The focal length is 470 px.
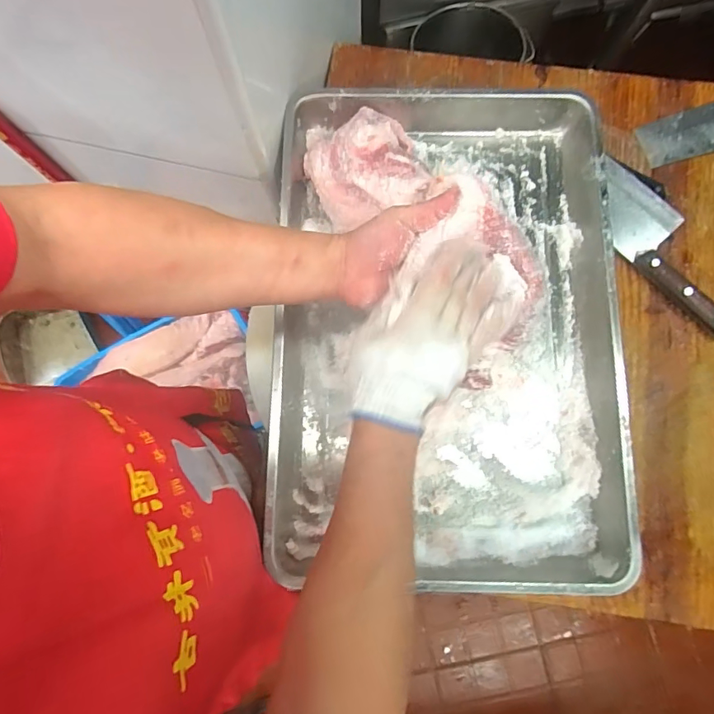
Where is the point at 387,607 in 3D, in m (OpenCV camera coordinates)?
(0.020, 0.168, 0.315)

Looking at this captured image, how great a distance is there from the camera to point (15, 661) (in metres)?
0.18

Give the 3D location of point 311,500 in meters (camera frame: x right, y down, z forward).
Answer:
(-0.053, 0.165, 0.542)

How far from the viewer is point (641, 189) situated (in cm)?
69.7

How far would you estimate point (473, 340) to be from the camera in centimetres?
41.8

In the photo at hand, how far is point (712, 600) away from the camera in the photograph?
614 mm

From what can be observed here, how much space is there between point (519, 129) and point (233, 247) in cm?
46.3

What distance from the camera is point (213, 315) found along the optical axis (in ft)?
3.79

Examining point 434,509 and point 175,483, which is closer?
point 175,483

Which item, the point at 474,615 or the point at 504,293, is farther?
the point at 474,615

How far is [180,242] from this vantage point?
363mm

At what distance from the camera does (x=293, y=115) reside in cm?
59.1

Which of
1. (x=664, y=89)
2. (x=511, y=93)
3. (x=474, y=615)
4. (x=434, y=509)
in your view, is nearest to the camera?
(x=434, y=509)

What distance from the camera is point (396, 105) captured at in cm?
61.2

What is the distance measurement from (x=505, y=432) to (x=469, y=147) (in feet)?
1.25

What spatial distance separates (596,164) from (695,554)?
0.52 m

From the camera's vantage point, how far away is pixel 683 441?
647mm

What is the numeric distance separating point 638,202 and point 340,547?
66.3 cm

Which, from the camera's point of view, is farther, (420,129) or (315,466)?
(420,129)

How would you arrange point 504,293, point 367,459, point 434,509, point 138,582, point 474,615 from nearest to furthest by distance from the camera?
point 138,582 → point 367,459 → point 504,293 → point 434,509 → point 474,615

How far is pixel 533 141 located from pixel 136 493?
0.64m

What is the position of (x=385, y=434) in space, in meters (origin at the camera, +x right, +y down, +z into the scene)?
(0.023, 0.062, 0.377)

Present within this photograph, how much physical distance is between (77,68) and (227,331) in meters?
0.70
